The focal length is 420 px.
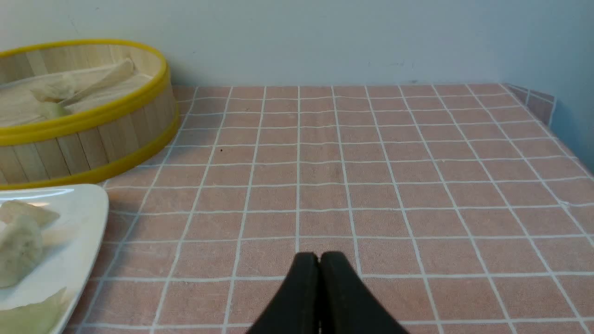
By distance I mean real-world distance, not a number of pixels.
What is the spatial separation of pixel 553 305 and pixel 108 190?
1.279 ft

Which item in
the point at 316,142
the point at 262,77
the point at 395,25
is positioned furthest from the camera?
the point at 262,77

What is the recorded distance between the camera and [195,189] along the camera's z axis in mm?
410

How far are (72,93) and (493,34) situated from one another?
0.55 m

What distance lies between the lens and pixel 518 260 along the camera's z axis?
329 mm

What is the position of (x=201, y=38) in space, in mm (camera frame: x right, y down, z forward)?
(-143, -187, 579)

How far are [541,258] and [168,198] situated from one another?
1.066 feet

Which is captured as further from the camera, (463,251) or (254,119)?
(254,119)

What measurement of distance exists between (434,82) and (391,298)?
40.5 cm

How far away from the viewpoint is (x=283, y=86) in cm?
61.3

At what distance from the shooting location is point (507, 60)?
0.59 m

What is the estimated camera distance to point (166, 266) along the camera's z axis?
329 millimetres

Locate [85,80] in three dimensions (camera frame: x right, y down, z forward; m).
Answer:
(-0.289, -0.123, 0.554)

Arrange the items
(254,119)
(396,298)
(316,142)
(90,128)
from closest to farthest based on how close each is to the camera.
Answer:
(396,298) → (90,128) → (316,142) → (254,119)

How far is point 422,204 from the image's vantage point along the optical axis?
0.39 meters

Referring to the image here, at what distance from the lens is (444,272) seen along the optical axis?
1.048 feet

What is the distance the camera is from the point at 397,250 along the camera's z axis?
33.8cm

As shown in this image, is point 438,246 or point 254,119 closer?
point 438,246

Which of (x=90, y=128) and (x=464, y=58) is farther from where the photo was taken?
(x=464, y=58)

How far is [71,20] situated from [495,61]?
585mm

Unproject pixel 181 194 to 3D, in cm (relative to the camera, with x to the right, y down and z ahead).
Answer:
(-12.0, 1.9, 40.6)

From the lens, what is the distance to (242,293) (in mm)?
305

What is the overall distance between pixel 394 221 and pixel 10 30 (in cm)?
57.5
